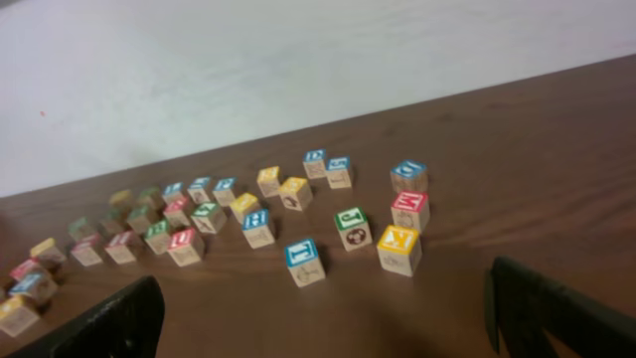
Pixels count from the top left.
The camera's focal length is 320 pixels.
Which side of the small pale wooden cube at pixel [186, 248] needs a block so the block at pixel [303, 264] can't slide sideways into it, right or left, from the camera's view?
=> right
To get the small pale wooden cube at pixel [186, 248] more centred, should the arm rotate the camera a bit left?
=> yes
